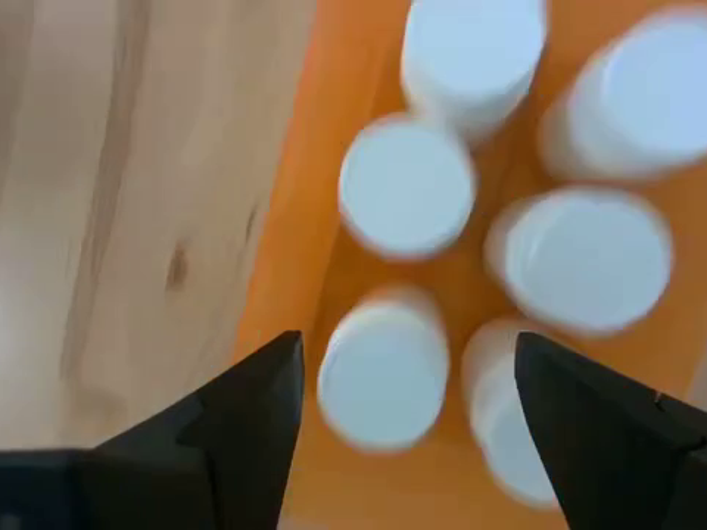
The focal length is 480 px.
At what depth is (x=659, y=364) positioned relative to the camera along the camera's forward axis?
0.20m

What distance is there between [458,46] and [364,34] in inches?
3.29

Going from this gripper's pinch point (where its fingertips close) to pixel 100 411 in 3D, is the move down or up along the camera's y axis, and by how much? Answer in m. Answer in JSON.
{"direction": "down", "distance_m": 0.058}

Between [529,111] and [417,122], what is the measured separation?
8.3 centimetres

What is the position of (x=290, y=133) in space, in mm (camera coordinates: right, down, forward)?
(-30, -62, 228)

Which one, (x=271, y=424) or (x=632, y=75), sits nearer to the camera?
(x=271, y=424)

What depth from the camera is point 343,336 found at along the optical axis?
0.525ft

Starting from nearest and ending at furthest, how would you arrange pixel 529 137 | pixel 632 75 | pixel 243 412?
pixel 243 412, pixel 632 75, pixel 529 137

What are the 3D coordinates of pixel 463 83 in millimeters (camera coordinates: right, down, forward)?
(34, -56, 146)

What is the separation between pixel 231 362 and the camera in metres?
0.24

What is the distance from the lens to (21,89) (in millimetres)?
245

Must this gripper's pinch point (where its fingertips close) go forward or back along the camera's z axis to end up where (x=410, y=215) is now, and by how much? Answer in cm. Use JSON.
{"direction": "forward", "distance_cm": 4.4}

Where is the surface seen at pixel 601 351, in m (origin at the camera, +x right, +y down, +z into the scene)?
(0.110, 0.038, 0.206)

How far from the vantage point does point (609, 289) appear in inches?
5.01

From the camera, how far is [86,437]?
257 mm

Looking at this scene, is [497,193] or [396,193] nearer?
[396,193]

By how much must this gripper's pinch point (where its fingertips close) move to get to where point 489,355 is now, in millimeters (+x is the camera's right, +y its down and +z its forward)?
(37, 14, 66)

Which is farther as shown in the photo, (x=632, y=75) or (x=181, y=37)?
(x=181, y=37)

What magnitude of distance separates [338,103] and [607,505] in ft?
0.63

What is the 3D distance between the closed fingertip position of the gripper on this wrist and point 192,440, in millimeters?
59

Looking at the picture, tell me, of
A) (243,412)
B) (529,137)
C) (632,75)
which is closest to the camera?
(243,412)

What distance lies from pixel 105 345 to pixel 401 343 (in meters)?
0.17

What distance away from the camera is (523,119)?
20.9 centimetres

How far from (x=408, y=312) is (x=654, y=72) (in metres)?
0.10

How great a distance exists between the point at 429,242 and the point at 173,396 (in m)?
0.17

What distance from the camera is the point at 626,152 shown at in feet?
0.47

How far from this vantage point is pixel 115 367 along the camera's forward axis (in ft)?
0.82
